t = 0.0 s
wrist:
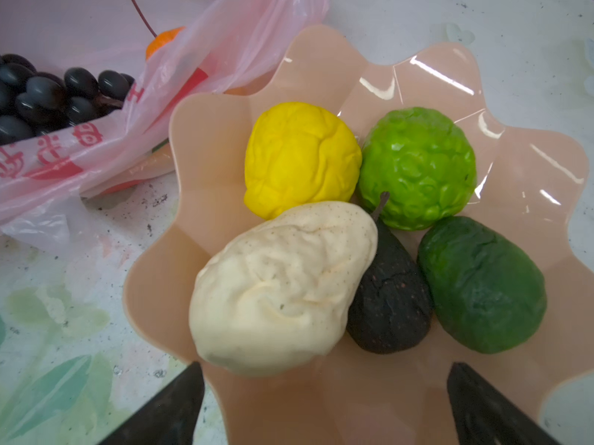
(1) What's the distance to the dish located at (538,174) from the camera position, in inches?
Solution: Roughly 6.4 in.
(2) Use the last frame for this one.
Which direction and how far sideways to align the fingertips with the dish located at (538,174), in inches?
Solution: 5.5 in to the right.
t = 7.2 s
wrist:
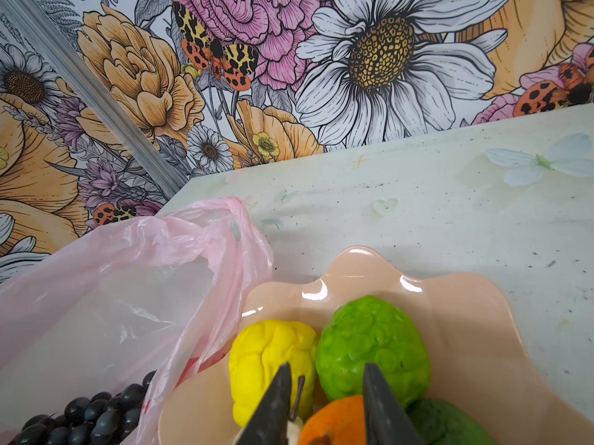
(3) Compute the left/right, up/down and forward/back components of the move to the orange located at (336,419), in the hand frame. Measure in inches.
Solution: 0.2 in to the right, 1.1 in down, 0.0 in forward.
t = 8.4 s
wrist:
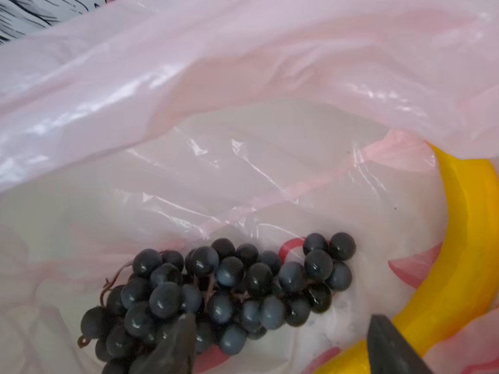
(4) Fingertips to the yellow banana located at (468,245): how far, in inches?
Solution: Roughly 4.1 in.
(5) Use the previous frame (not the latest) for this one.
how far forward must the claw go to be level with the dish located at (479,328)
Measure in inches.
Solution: Roughly 2.1 in.
